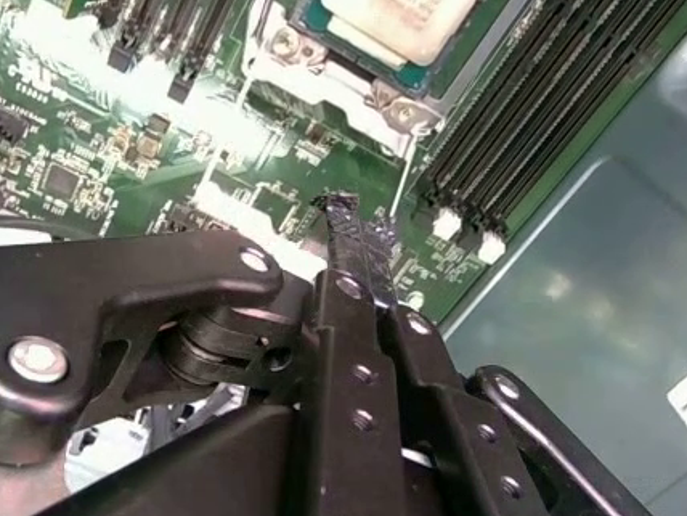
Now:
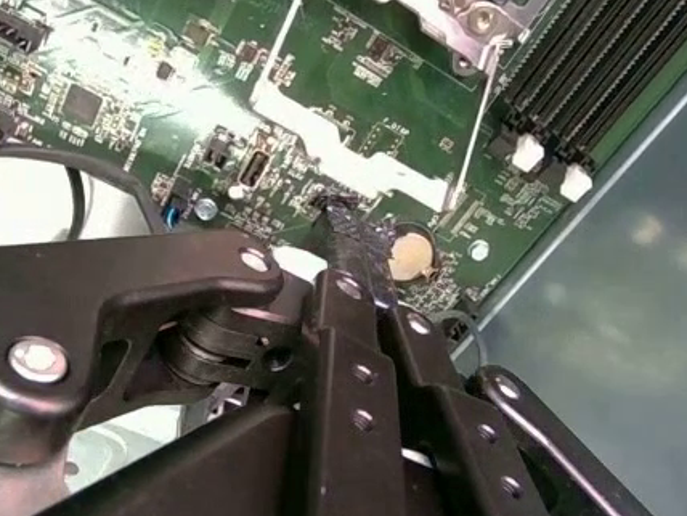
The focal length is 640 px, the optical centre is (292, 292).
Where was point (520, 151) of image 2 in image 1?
[443, 220]
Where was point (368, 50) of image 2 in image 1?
[307, 136]
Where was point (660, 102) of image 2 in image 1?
[566, 176]
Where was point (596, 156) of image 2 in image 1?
[510, 224]
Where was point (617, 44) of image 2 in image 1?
[523, 130]
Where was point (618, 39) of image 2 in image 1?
[524, 126]
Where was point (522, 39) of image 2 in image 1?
[439, 128]
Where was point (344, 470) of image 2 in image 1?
on the gripper
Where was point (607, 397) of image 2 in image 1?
hidden
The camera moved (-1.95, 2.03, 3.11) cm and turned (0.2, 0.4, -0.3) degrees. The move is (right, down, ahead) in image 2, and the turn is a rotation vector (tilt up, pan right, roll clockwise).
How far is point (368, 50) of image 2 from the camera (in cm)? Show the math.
In image 1: (307, 136)
Lens distortion: small
With the camera's turn undone = (307, 136) rotated by (-0.2, -0.4, 0.3) degrees = (303, 138)
Parallax in y = 138 − 50 = 88 px
Pixels from centre = 138 − 292 = -154 px
Depth = (focal length × move down − pixels from centre × move ahead) ÷ parallax = (640 × 2.03 − (-154) × 3.11) ÷ 88 = (1299.2 − (-478.94)) ÷ 88 = 1778.14 ÷ 88 = 20.2 cm
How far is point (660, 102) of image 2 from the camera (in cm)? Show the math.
In image 1: (566, 176)
Lens distortion: small
With the camera's turn undone = (566, 176) rotated by (-0.2, -0.4, 0.3) degrees = (561, 180)
Parallax in x = 561 − 660 = -99 px
Pixels from centre = 561 − 292 = 269 px
Depth = (focal length × move right − pixels from centre × move ahead) ÷ parallax = (640 × (-1.95) − 269 × 3.11) ÷ (-99) = (-1248 − 836.59) ÷ (-99) = -2084.59 ÷ (-99) = 21.1 cm
